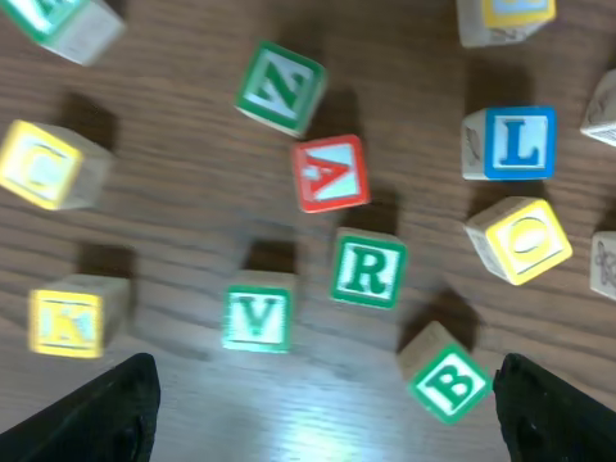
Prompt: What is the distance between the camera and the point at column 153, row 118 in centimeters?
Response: In camera coordinates, the point at column 153, row 118 has a depth of 20.7 centimetres.

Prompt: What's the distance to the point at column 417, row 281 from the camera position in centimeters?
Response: The point at column 417, row 281 sits 21.2 centimetres from the camera.

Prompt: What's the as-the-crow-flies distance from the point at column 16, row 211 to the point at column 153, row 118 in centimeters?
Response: As the crow flies, the point at column 16, row 211 to the point at column 153, row 118 is 8.6 centimetres.

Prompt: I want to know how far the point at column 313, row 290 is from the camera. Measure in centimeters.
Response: The point at column 313, row 290 appears at a camera distance of 21.5 centimetres.

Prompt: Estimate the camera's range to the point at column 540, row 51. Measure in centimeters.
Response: The point at column 540, row 51 lies at roughly 19.5 centimetres from the camera.

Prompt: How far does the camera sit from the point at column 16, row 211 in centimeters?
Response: The point at column 16, row 211 sits 21.6 centimetres from the camera.

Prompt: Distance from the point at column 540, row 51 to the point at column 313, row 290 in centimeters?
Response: The 3D distance between the point at column 313, row 290 and the point at column 540, row 51 comes to 16.1 centimetres.

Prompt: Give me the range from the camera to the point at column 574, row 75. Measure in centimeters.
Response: The depth of the point at column 574, row 75 is 19.6 centimetres.

